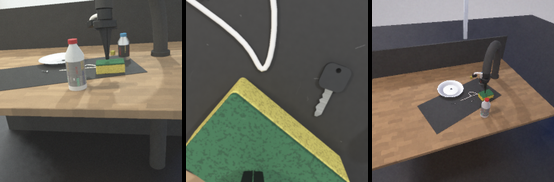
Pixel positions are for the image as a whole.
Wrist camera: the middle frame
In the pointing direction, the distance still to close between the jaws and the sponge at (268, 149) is 0.5 centimetres.
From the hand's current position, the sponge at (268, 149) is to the right.
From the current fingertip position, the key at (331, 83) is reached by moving 5.9 centimetres right, 5.7 centimetres up and 3.4 centimetres forward.
